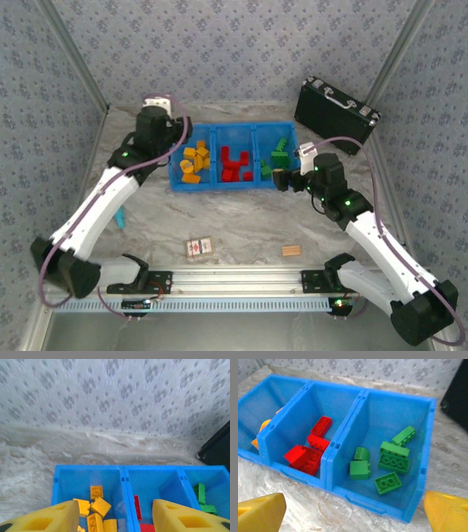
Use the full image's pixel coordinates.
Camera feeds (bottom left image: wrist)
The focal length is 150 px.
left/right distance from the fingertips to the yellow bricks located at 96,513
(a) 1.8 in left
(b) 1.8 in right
a
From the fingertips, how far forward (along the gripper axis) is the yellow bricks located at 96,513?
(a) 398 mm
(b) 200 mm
b
